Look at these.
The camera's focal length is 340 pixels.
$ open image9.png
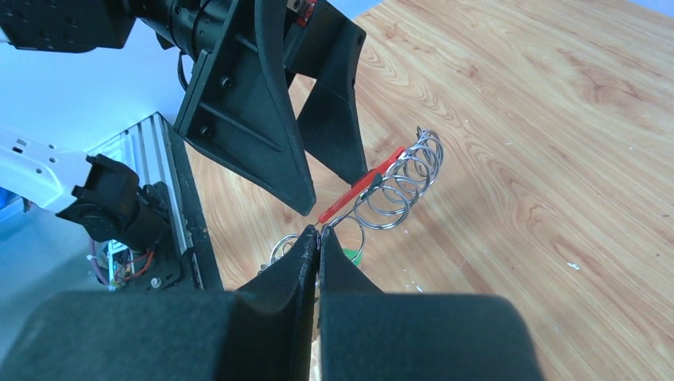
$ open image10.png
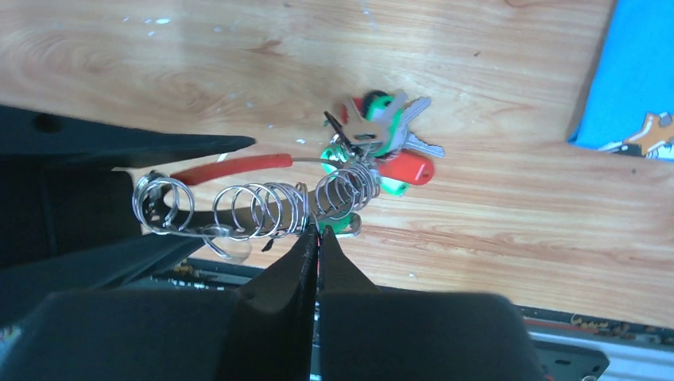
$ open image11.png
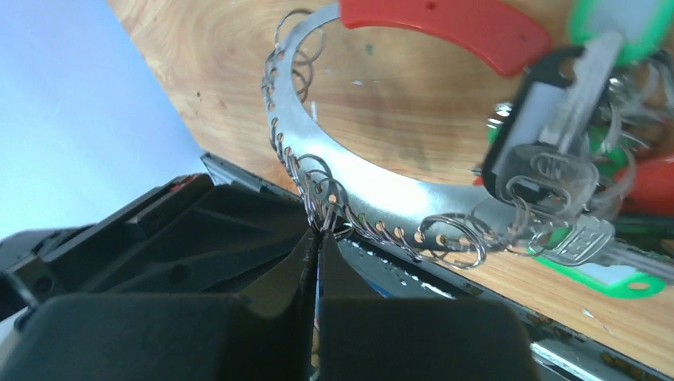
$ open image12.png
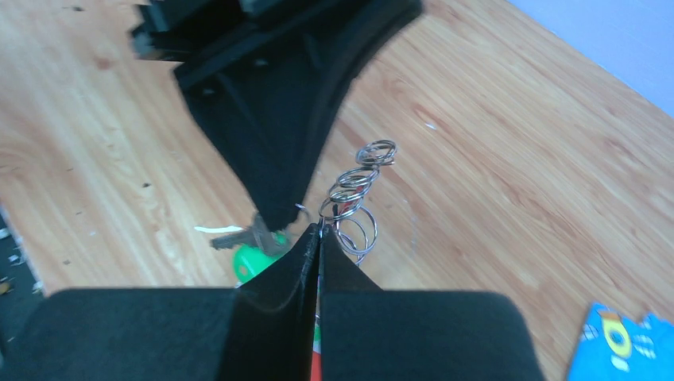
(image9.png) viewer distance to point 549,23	0.525 m
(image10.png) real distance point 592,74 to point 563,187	0.087 m
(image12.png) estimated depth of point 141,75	0.327 m
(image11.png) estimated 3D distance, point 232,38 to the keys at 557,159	0.272 m
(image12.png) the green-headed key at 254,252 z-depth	0.188 m
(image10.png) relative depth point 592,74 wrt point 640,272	-0.073 m
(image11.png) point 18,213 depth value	0.647 m
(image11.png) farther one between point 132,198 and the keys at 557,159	Point 132,198
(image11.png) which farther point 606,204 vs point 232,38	Point 232,38
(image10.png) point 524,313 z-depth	0.362 m
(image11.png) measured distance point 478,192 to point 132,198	0.811 m
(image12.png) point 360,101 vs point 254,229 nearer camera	Point 254,229
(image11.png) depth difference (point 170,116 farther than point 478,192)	0.648 m
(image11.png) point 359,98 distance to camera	0.201 m
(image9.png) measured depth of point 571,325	0.315 m
